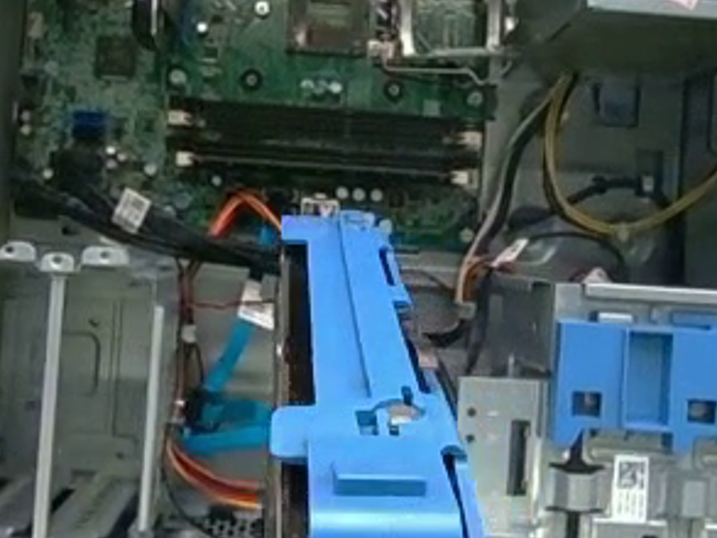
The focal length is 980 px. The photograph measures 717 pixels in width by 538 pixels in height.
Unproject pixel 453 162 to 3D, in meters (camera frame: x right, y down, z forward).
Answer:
(0.048, -0.055, 0.497)

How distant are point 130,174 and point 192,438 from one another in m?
0.148

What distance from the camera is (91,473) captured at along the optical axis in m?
0.504

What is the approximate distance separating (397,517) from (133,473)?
0.417 metres

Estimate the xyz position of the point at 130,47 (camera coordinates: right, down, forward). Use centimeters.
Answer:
(-11.8, -11.5, 49.3)

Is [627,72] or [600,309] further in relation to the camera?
[627,72]

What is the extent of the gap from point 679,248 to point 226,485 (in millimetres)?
263

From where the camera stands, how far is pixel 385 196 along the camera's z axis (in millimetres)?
502

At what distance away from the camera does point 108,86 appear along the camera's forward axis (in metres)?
0.494

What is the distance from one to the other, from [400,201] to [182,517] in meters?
0.188

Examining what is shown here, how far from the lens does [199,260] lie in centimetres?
44.9

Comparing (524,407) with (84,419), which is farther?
(84,419)

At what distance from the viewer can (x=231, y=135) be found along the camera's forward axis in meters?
0.492

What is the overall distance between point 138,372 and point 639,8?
0.307 metres

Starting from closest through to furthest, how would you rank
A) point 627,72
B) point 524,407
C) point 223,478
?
point 524,407, point 223,478, point 627,72

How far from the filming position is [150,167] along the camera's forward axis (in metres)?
0.491

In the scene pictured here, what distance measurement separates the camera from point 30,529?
40.7cm

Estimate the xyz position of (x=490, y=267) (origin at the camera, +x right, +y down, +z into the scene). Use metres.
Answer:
(0.060, -0.001, 0.452)

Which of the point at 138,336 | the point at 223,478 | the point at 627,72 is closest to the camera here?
the point at 223,478

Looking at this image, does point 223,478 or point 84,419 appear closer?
point 223,478

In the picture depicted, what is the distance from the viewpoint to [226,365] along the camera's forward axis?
0.452 metres

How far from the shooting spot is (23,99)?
1.580 ft

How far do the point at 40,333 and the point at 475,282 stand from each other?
0.230 meters
